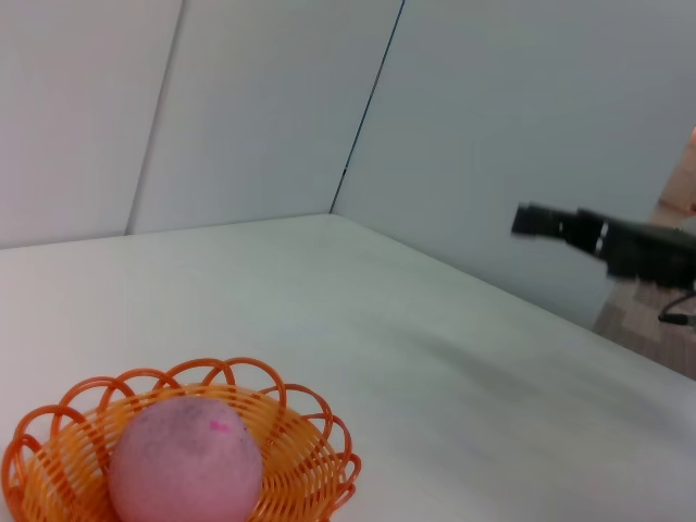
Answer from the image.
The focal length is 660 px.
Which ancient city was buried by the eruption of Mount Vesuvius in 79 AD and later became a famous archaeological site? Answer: Pompeii was buried by the eruption of Mount Vesuvius.
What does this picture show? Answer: A round pinkish object sits in an orange woven basket on a white surface with pale panels behind it, while a blurry dark object reaches in from the right.
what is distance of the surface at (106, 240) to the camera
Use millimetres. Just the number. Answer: 554
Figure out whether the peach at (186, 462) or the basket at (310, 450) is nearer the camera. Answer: peach
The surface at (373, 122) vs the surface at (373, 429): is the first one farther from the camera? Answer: Yes
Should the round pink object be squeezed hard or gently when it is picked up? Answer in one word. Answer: Gently
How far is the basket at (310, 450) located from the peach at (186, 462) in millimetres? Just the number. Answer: 100
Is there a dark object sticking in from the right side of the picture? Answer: Yes, a blurry dark object reaches in from the right.
